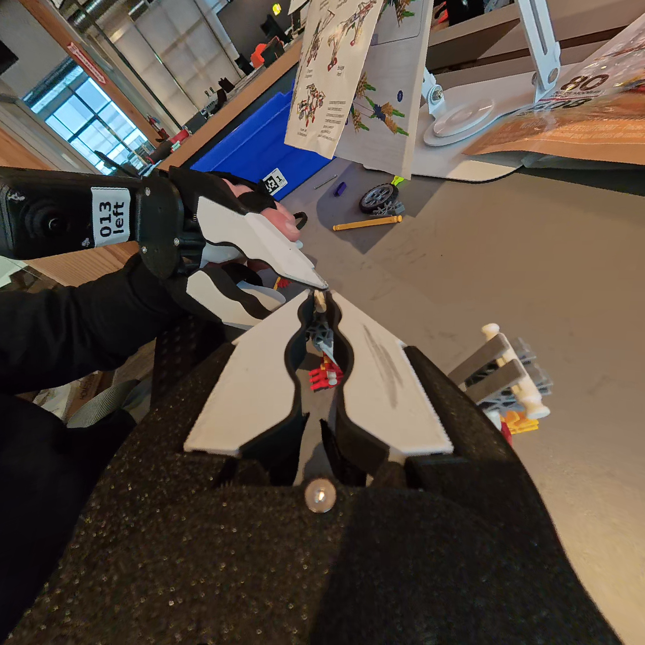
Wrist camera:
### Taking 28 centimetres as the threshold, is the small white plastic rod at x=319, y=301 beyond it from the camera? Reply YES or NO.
NO.

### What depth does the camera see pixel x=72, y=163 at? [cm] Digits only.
401.3

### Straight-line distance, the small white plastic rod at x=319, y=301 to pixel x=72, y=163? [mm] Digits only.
5853

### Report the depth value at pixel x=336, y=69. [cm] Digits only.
19.6

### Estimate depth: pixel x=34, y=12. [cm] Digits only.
302.1

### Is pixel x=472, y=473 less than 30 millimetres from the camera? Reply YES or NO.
NO.

